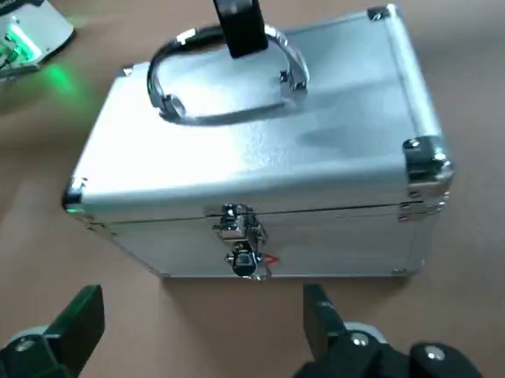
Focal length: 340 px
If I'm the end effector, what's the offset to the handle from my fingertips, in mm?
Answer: left 14, up 131 and forward 87
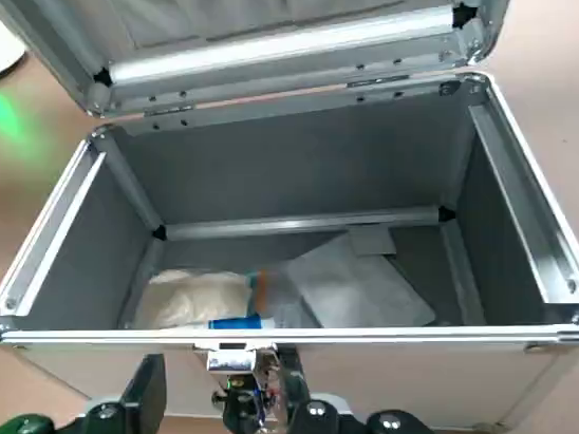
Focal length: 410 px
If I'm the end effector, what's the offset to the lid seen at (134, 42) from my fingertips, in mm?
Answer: left 64, up 162 and forward 129
